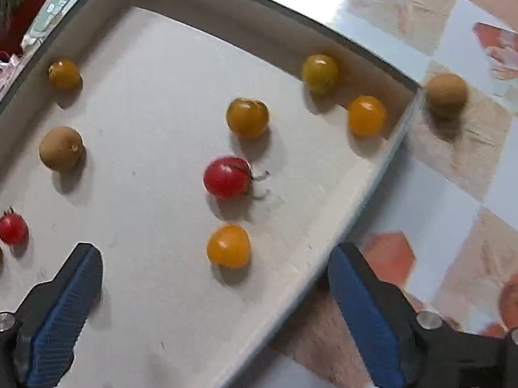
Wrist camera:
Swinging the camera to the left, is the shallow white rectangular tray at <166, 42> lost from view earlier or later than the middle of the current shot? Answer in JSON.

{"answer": "later"}

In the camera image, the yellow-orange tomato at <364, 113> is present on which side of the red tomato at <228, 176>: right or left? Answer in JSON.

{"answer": "right"}

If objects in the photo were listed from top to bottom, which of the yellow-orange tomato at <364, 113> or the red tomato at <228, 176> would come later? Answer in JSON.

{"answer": "the red tomato"}

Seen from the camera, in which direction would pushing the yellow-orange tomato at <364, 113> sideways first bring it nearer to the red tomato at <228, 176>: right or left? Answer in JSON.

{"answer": "left"}

